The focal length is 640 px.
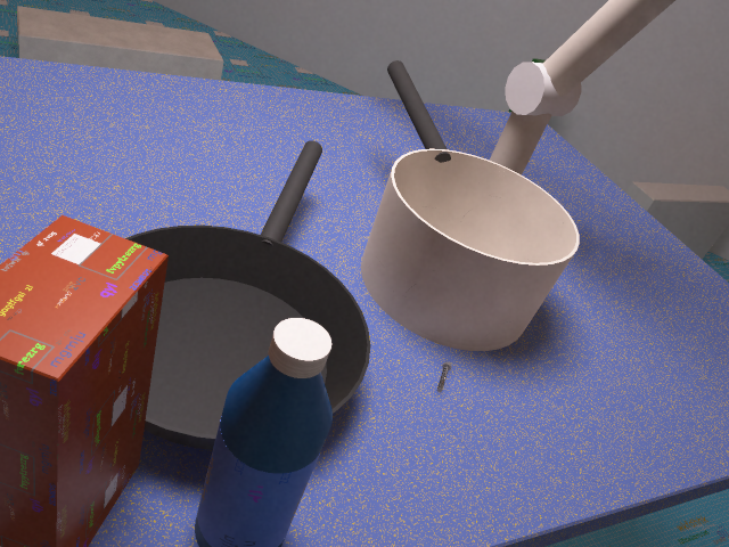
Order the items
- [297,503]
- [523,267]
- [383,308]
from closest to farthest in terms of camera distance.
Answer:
[297,503], [523,267], [383,308]

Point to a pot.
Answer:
(475,214)

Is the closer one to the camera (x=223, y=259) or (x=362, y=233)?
(x=223, y=259)

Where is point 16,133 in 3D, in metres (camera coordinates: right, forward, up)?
(-0.379, 0.701, 0.152)

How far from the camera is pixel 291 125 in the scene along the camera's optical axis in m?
0.909

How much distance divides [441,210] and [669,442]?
0.343 m

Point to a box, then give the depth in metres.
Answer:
(46, 386), 0.259 metres

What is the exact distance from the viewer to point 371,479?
48.9cm

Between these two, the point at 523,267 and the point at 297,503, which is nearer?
the point at 297,503

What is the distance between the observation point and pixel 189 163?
75.6cm

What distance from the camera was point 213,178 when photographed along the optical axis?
0.747 metres

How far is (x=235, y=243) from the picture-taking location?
23.88 inches

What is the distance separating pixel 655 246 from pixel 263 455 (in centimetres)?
79.4

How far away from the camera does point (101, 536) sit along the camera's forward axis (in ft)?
1.306

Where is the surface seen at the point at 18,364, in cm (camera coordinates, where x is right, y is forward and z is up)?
(-13.7, 25.5, -3.6)

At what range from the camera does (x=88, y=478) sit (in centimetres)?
34.0

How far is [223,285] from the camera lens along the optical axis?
60.3cm

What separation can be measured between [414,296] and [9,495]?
38.6 cm

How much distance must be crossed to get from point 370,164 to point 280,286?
13.13 inches

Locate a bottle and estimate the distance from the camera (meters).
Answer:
(268, 442), 0.331 meters
